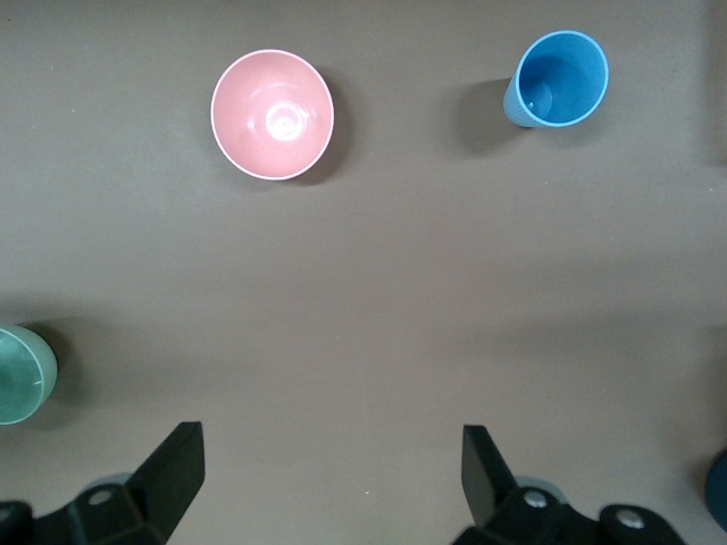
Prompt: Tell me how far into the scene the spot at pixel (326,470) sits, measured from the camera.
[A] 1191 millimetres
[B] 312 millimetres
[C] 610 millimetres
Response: C

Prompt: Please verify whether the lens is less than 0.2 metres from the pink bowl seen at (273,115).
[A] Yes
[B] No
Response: B

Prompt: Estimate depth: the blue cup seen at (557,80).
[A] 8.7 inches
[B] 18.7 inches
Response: B

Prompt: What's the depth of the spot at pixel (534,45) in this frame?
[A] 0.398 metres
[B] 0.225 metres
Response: A

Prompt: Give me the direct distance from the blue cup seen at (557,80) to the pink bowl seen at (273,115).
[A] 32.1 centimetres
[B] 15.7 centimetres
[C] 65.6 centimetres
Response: A

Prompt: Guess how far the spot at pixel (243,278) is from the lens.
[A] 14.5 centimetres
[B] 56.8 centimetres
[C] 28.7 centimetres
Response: B

